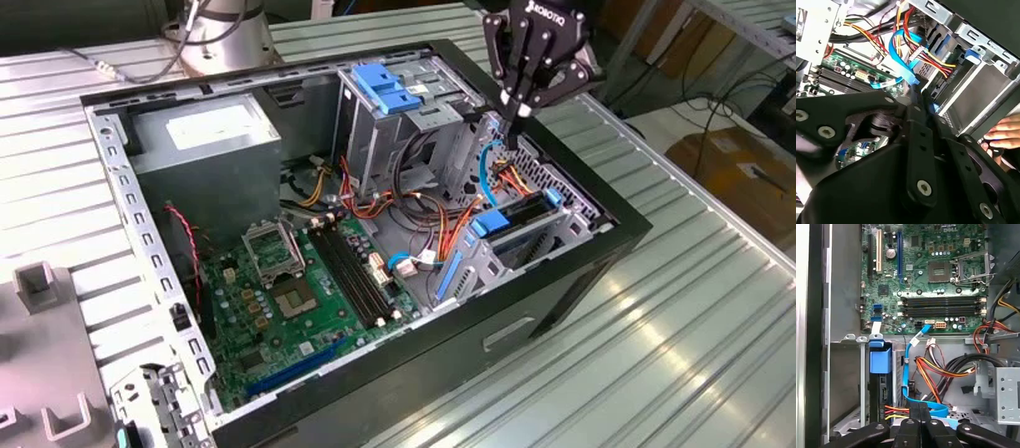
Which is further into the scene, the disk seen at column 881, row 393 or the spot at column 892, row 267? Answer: the spot at column 892, row 267
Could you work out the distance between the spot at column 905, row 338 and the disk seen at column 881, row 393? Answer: about 16.2cm
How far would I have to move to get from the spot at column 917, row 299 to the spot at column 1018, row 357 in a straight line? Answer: about 20.2cm
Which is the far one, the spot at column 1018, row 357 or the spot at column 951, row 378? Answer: the spot at column 951, row 378
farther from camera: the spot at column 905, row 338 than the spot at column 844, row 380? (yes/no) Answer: yes
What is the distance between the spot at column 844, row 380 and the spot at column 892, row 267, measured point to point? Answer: about 23.6cm
